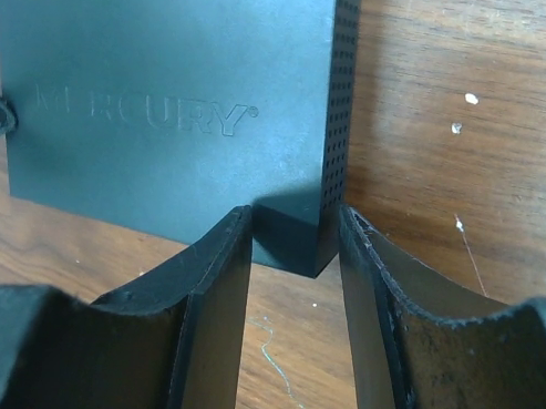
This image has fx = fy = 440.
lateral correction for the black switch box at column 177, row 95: Left: 4.2 cm
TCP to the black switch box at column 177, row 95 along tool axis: 3.5 cm
